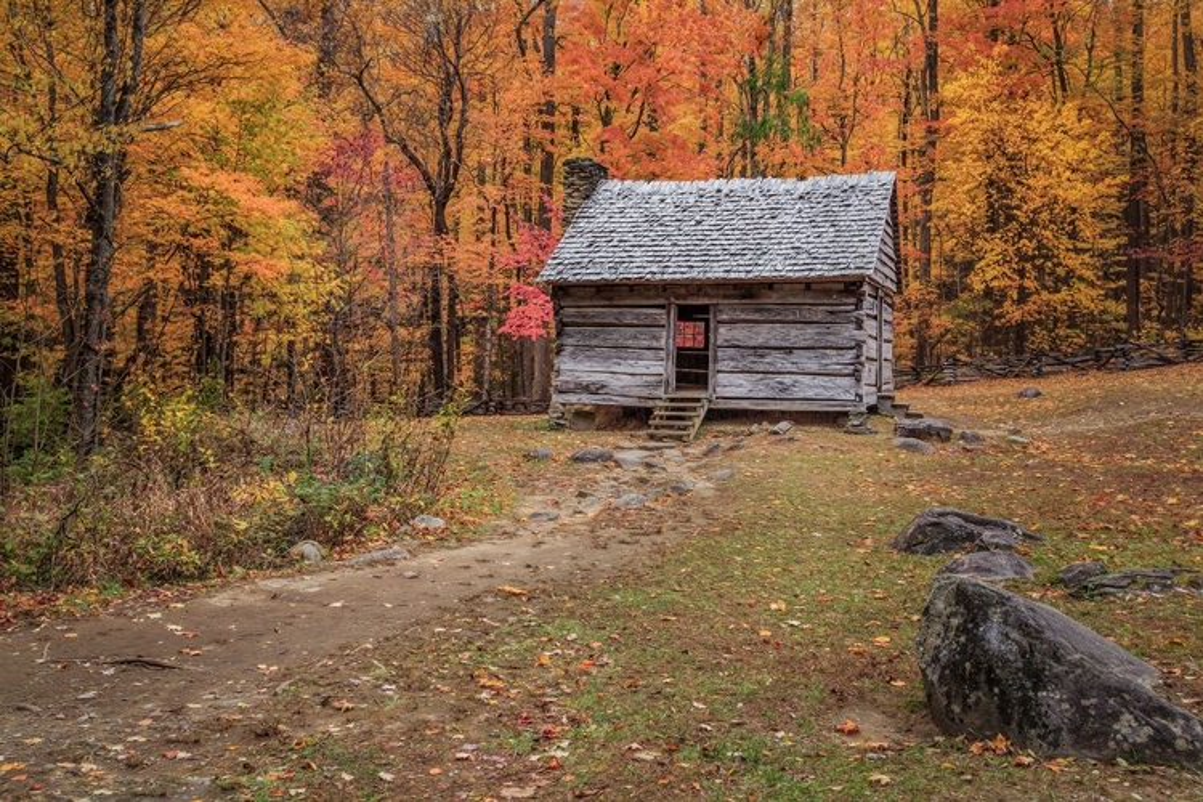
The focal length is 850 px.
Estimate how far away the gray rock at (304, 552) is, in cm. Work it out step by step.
Edge pixels: (289, 549), (324, 555)
Actual span: about 37.3 cm
Apparent span = sqrt((324 - 289)^2 + (555 - 549)^2) = 36 px
Depth = focal length * actual span / apparent span = 850 * 37.3 / 36 = 880.7 cm
